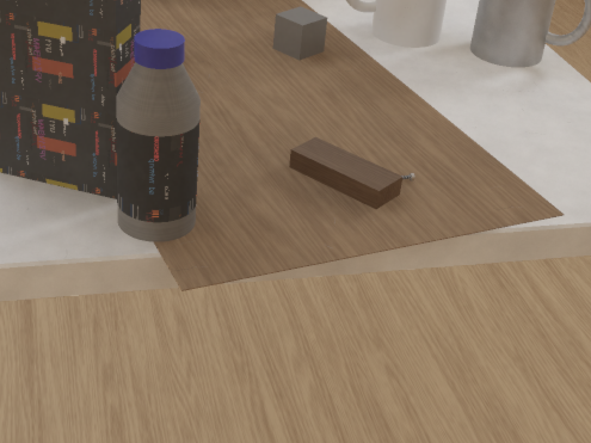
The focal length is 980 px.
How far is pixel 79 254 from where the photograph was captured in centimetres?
60.9

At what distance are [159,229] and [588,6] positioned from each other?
1.587 feet

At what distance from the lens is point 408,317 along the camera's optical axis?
1.710 m

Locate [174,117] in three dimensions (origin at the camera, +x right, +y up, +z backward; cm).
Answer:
(-7.2, 6.2, -58.2)

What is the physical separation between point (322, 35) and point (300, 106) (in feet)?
0.391

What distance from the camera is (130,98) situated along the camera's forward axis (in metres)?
0.582

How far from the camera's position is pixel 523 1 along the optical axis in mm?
885

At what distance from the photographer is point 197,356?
61.87 inches

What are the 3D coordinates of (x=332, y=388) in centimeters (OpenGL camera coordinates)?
(5.7, -26.0, -153.8)

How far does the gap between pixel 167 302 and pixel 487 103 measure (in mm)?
947

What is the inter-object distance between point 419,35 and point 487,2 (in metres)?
0.069

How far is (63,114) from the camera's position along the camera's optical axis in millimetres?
640

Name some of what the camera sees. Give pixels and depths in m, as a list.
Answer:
- mug (524, 4): 0.886 m
- bottle (158, 141): 0.588 m
- box (53, 54): 0.619 m
- block (345, 172): 0.694 m

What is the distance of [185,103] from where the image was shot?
1.923 ft

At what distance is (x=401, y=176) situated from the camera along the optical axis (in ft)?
2.285
